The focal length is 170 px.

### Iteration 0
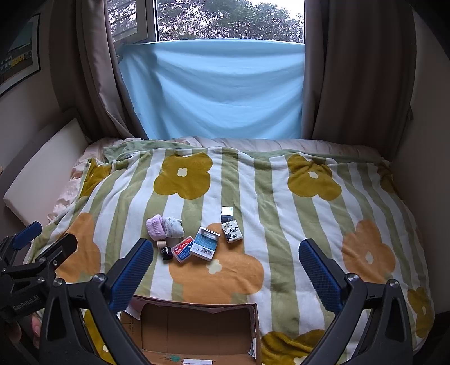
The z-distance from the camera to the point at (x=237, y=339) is 0.315 m.
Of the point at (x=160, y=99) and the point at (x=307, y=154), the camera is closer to the point at (x=307, y=154).

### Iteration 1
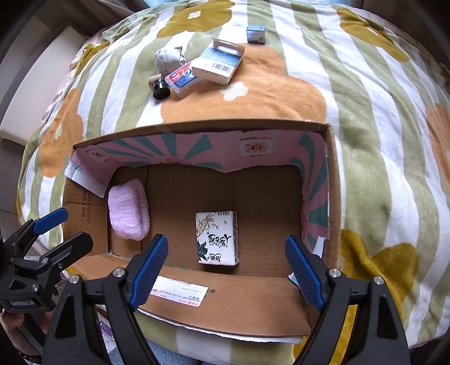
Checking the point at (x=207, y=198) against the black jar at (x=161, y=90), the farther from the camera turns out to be the black jar at (x=161, y=90).

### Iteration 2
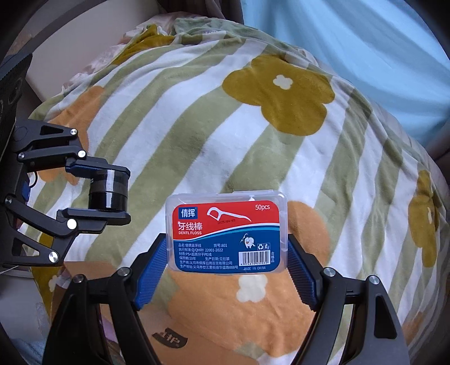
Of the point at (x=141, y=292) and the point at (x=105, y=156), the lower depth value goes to the point at (x=141, y=292).
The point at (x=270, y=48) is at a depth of 0.376 m.
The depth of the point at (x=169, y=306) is 0.202 m.
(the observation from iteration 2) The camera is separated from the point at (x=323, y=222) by 0.241 m.
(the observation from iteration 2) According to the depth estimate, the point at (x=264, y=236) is 0.097 m from the camera.
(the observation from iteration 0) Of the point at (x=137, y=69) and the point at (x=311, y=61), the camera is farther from the point at (x=137, y=69).
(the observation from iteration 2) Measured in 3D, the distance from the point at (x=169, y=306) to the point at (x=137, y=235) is 0.121 m.
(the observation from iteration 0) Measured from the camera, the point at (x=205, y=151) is 0.788 m away.
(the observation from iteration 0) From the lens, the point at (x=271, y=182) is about 0.688 m away.
